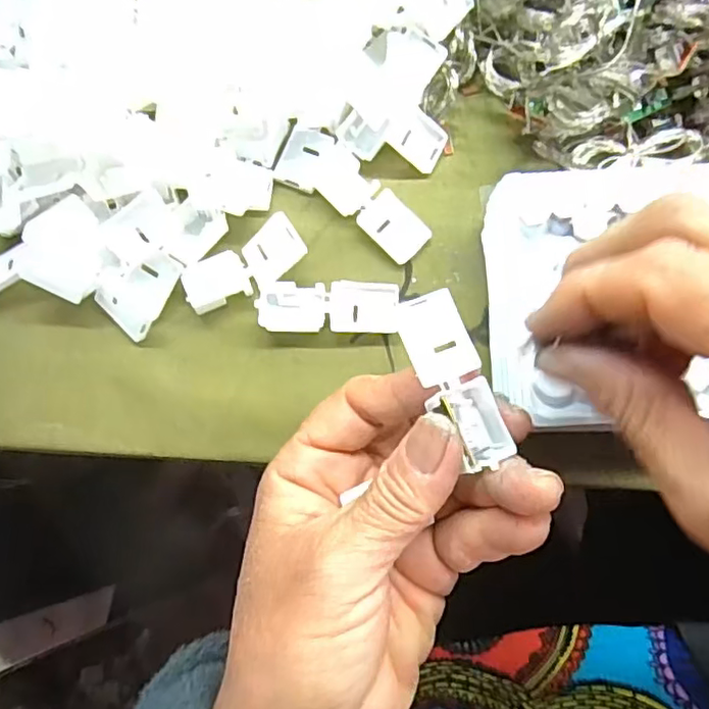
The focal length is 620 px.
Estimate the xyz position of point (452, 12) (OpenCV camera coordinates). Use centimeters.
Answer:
(4.1, -14.4, 26.2)

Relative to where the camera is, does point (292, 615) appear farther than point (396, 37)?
No

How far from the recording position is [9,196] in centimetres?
25.3

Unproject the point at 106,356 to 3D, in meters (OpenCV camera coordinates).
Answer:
(-0.103, 0.001, 0.258)

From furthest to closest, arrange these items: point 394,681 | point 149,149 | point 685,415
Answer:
point 149,149 > point 394,681 > point 685,415

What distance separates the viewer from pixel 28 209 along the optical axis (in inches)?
10.18

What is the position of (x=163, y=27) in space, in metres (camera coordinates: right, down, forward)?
(-0.081, -0.139, 0.263)

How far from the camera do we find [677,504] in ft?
0.513

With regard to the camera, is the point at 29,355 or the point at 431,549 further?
the point at 29,355

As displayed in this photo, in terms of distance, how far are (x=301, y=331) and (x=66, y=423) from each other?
0.333 feet

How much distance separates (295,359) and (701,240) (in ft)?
0.509

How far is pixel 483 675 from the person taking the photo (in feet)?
1.097

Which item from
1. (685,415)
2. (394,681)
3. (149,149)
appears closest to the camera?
(685,415)

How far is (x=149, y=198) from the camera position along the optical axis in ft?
0.793

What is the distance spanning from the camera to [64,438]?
0.249 meters

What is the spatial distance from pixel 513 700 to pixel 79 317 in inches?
10.95

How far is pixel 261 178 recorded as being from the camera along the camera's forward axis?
26.6 cm

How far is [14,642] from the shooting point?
49.1 centimetres

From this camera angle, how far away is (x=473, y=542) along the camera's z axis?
0.195 meters

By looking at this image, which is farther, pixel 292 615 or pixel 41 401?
pixel 41 401

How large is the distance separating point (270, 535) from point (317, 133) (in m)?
0.171

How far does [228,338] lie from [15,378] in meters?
0.089
